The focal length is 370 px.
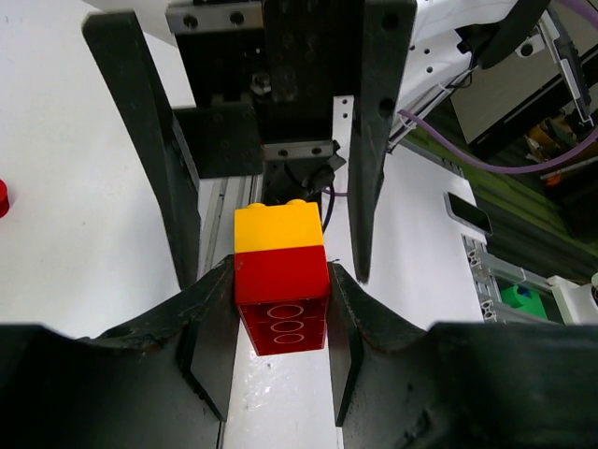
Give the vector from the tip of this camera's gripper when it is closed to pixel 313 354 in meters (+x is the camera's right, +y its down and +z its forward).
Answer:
(0.025, 0.151, 0.339)

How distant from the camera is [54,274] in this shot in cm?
38.2

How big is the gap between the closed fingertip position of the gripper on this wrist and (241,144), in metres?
0.08

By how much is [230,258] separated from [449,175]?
935 millimetres

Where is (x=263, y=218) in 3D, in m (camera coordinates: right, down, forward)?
(-0.013, -0.004, 0.136)

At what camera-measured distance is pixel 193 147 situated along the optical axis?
199 mm

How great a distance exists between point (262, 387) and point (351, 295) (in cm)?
37.0

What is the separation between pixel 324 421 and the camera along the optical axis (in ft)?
1.47

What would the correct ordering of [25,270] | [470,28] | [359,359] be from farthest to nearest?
[470,28]
[25,270]
[359,359]

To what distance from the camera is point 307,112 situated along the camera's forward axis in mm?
201

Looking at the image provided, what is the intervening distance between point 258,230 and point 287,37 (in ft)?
0.28

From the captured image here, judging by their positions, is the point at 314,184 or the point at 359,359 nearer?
the point at 359,359

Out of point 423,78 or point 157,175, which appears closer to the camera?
point 157,175

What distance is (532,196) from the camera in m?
3.66

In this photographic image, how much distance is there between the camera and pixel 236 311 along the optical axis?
13.2cm

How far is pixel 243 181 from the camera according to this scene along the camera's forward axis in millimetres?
588

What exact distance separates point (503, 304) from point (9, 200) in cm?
86.2

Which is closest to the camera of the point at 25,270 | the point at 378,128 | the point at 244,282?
the point at 244,282

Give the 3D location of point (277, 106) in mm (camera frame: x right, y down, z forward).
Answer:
(-12, -64, 193)

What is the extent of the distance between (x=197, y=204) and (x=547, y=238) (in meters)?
3.91

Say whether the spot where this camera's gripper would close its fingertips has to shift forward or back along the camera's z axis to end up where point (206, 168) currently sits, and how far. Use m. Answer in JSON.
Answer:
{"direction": "forward", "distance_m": 0.063}

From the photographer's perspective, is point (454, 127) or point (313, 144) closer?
point (313, 144)

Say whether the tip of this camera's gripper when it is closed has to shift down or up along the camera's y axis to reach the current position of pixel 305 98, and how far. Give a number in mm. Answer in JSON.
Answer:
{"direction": "up", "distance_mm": 81}

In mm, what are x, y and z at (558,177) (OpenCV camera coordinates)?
(2835, -554, 3969)

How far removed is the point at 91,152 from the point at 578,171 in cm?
467.8

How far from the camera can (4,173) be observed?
40.6cm

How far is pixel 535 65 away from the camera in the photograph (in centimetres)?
293.1
